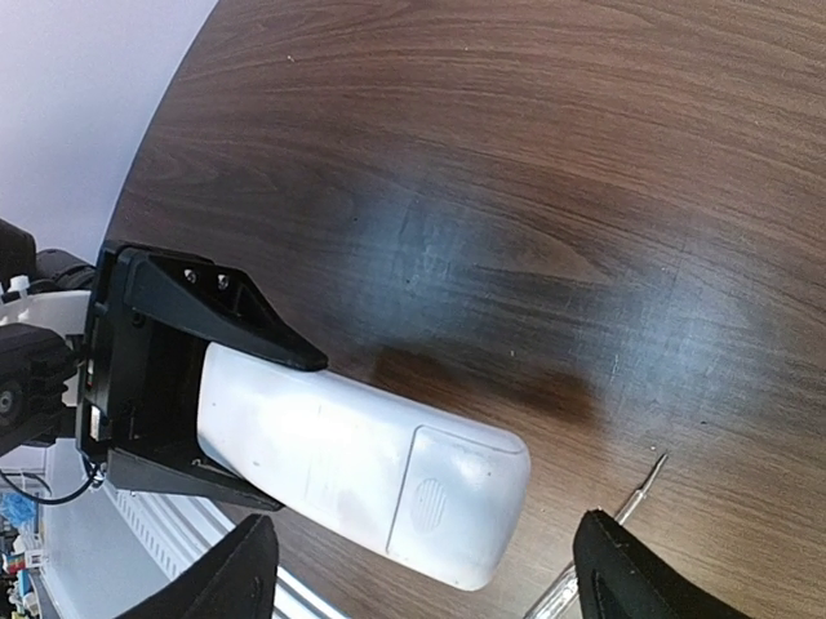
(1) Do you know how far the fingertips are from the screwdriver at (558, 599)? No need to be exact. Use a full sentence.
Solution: The gap from the gripper tips to the screwdriver at (558, 599) is around 0.16 m.
